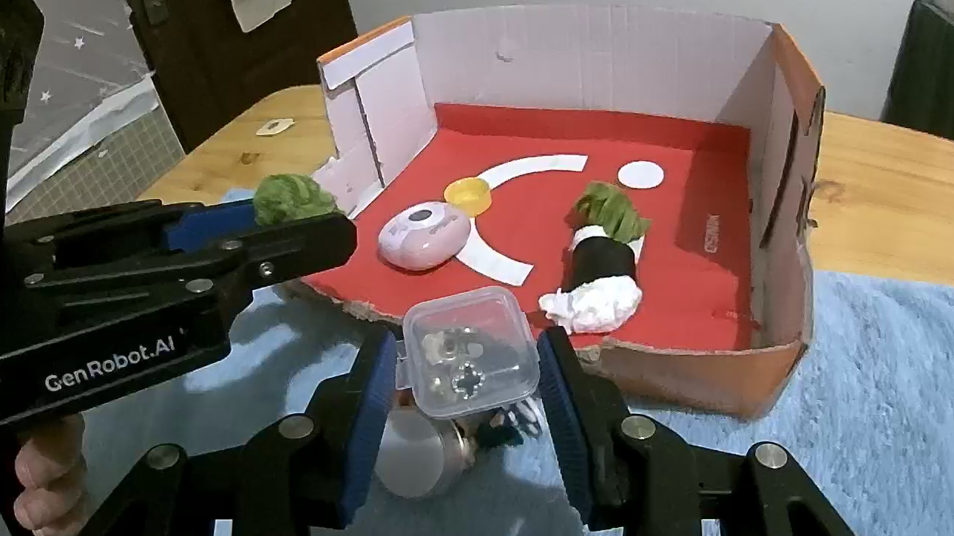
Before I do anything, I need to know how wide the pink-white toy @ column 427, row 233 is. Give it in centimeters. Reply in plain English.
Measured across, the pink-white toy @ column 427, row 233 comes to 5.3 cm.
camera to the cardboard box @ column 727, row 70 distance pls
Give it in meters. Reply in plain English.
The camera sees the cardboard box @ column 727, row 70 at a depth of 0.254 m.
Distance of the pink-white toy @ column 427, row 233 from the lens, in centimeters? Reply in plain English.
Seen from the camera, the pink-white toy @ column 427, row 233 lies at a depth of 24.7 cm.
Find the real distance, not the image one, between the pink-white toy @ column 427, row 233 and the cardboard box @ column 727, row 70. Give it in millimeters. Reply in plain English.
The real-world distance between the pink-white toy @ column 427, row 233 and the cardboard box @ column 727, row 70 is approximately 222 mm.
